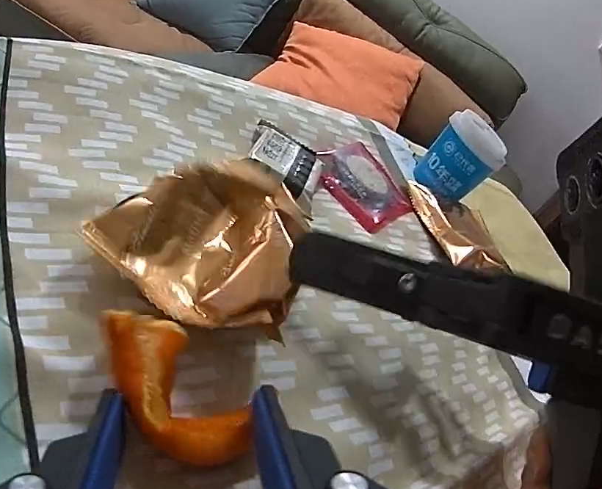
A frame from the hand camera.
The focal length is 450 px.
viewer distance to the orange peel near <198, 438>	110 millimetres
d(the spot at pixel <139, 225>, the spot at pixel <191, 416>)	64 millimetres
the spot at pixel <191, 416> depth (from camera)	126 millimetres
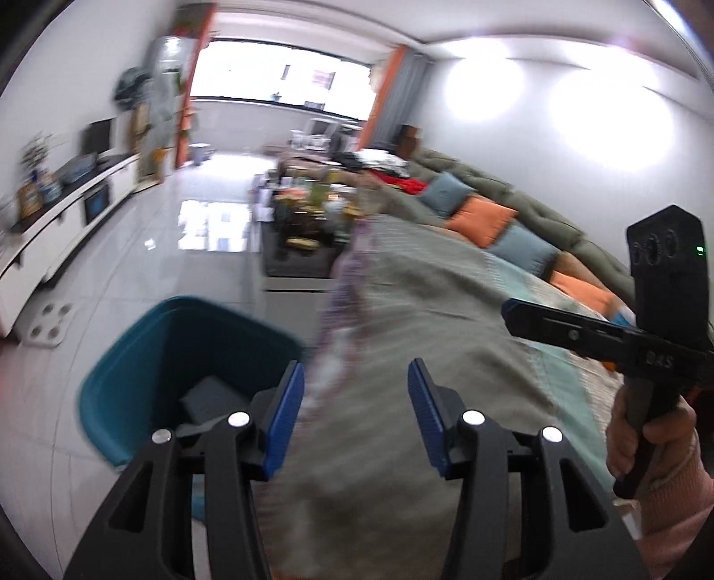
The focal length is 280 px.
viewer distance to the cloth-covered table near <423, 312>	271 millimetres
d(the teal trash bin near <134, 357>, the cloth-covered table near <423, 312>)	297 millimetres
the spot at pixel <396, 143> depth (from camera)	3279 millimetres
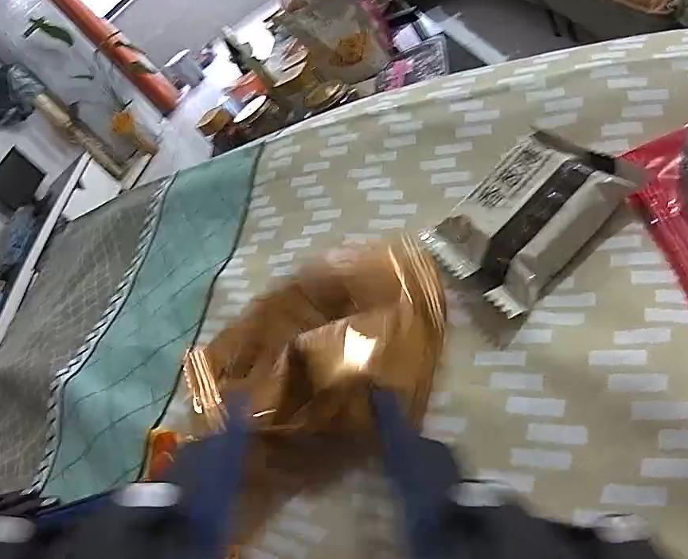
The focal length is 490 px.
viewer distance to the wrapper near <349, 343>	135 millimetres
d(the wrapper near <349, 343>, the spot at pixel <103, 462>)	147 millimetres
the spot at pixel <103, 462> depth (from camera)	198 millimetres
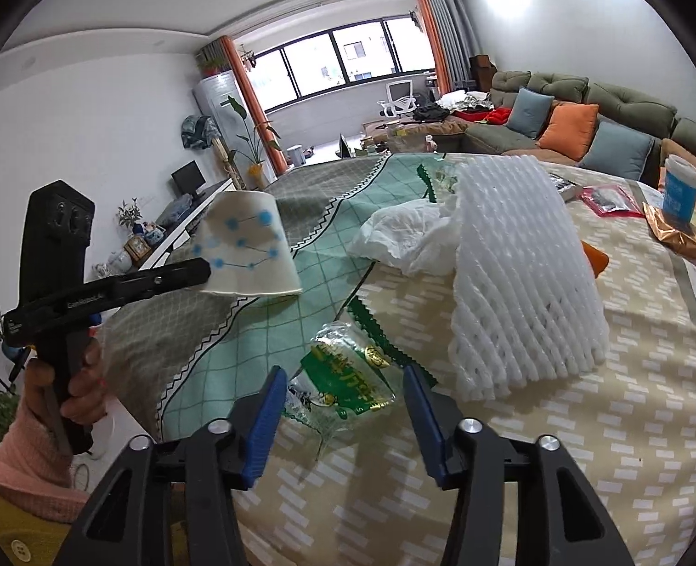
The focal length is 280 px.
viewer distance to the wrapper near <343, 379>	124 millimetres
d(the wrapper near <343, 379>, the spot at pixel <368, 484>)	51 millimetres
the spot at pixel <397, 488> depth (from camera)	95 millimetres
